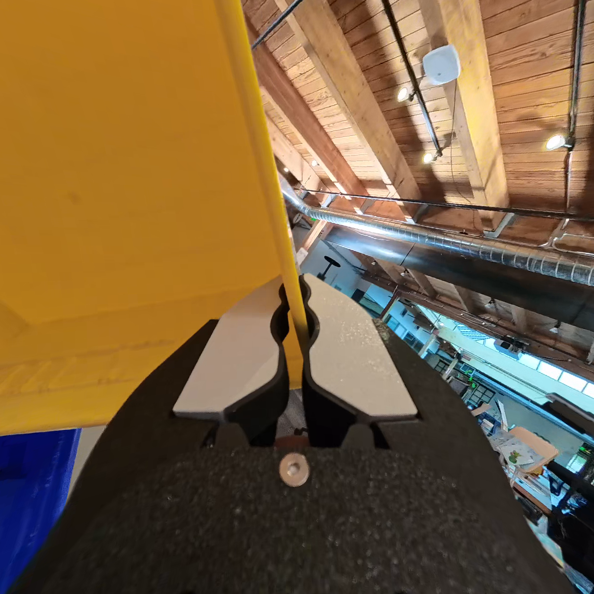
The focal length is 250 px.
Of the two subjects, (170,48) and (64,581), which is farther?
(170,48)

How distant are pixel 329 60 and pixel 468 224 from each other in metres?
2.821

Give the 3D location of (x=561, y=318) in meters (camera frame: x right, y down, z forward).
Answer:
(3.038, 0.251, 2.864)

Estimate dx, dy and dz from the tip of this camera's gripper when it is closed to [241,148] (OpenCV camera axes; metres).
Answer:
(-0.032, -0.076, 0.002)

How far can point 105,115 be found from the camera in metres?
0.136

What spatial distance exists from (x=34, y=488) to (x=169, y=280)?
0.257m

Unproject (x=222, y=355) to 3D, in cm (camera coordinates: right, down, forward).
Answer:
(-2.4, 1.9, 7.9)

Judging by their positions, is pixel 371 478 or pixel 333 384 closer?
pixel 371 478

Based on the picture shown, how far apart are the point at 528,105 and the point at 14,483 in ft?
11.630

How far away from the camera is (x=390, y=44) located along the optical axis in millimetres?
2395

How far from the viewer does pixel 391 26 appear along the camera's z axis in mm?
2264

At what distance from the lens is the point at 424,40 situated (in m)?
2.200

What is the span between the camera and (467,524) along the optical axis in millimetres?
43

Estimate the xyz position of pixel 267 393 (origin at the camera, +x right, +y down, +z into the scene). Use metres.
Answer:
(-0.008, 0.027, 0.068)

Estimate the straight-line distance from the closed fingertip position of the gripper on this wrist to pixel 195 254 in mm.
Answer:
86

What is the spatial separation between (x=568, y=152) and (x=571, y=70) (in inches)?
30.41

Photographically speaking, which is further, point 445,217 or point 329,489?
point 445,217

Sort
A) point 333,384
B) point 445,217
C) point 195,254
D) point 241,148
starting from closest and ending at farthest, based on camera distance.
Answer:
point 333,384
point 241,148
point 195,254
point 445,217

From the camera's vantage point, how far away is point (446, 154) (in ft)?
10.285

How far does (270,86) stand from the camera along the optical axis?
11.482ft

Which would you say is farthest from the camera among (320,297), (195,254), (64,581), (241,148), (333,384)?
(195,254)

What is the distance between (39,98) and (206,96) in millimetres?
87

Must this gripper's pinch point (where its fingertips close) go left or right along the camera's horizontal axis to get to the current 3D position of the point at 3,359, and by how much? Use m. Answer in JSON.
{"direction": "left", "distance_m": 0.227}

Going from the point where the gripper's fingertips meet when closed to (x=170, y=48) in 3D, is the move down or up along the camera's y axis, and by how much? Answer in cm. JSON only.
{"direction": "up", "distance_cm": 11.2}

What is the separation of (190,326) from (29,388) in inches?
4.43

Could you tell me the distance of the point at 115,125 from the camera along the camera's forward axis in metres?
0.139

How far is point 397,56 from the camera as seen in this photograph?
2458 millimetres
